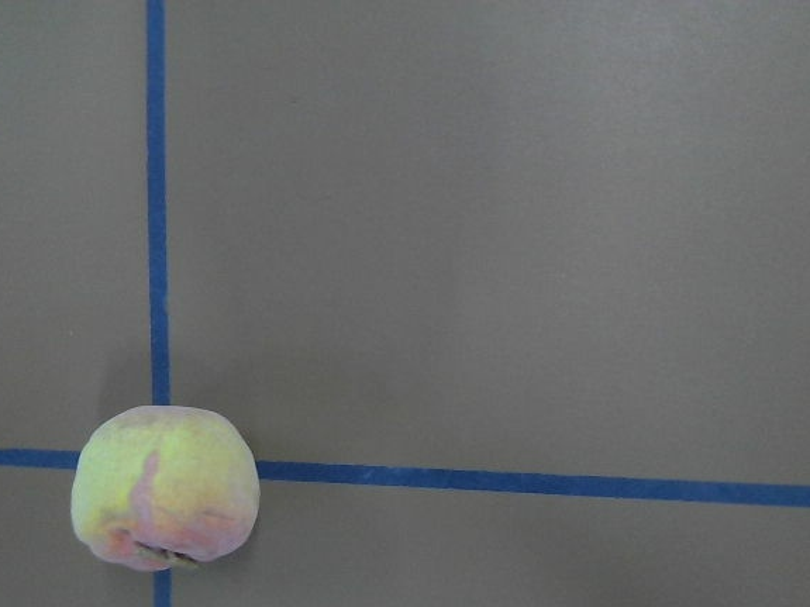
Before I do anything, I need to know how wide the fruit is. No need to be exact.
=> 3 inches
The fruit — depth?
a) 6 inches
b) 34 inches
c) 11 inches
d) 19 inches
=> c) 11 inches
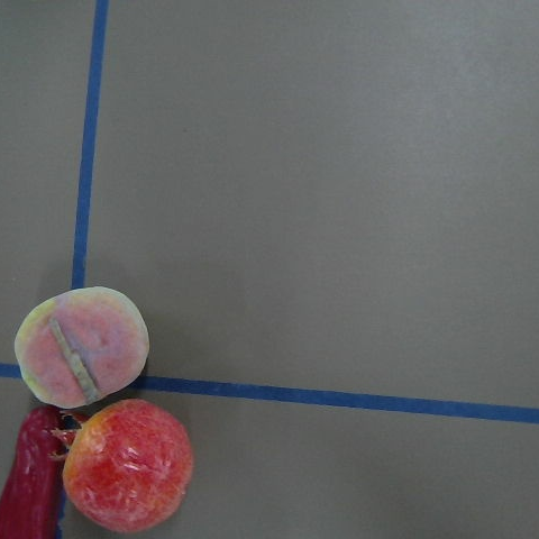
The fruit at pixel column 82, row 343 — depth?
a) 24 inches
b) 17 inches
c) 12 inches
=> c) 12 inches
